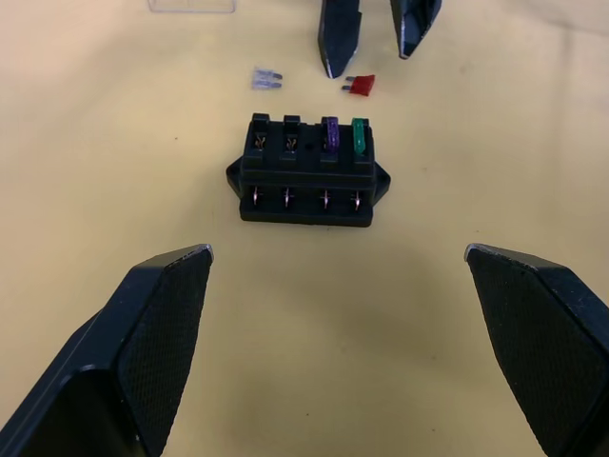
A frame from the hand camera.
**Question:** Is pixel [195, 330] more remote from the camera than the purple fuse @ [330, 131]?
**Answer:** No

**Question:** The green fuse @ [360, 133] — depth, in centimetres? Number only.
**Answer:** 17.2

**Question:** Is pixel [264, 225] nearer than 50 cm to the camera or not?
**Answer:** Yes

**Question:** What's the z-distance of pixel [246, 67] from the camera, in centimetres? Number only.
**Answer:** 25.3

